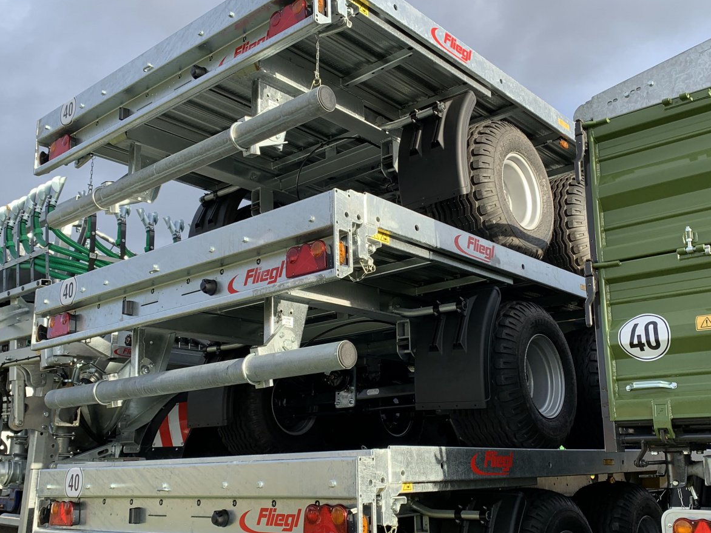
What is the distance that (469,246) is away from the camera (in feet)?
12.9

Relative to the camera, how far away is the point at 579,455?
4.69 metres

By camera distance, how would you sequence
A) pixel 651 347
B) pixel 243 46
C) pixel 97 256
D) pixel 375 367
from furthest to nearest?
pixel 97 256, pixel 375 367, pixel 243 46, pixel 651 347

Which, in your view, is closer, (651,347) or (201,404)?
(651,347)

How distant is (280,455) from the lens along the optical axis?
354 centimetres

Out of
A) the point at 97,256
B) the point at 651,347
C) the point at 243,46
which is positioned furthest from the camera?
the point at 97,256

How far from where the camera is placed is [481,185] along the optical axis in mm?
4158

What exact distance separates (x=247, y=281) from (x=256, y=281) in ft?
0.22

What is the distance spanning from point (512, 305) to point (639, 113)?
1.27 meters

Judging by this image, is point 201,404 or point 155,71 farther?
point 201,404

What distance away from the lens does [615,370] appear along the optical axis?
10.9 feet

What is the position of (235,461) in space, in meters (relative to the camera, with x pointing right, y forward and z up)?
(-0.58, 3.67, -0.94)

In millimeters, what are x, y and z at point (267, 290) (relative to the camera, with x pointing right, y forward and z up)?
(-409, 3587, -111)

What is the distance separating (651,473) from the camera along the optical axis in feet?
19.0

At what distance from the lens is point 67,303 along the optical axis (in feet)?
15.2

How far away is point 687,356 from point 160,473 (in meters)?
2.63

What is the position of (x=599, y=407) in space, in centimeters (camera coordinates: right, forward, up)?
(169, 523, -98)

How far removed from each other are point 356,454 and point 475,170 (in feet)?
5.69

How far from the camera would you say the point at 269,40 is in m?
3.66

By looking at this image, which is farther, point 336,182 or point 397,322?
point 336,182

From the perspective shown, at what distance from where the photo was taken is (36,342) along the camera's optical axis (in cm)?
484

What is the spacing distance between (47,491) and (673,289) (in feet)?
12.1

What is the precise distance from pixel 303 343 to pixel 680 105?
2898 millimetres
